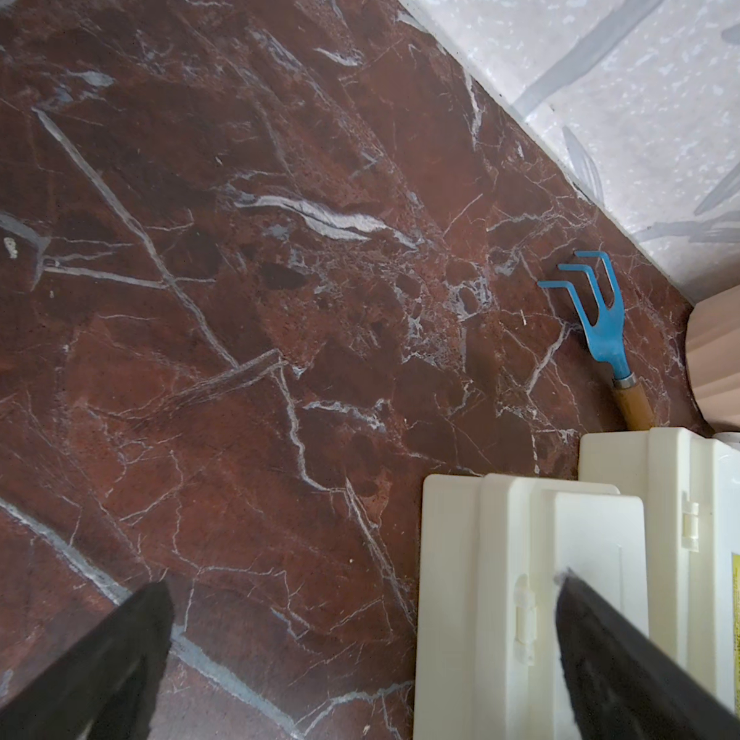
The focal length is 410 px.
Along where the gripper points, the separation between its tips and the blue hand fork is 26.6 centimeters.
Measured sideways from the fingers, the position of the blue hand fork is 20.8 centimeters right.
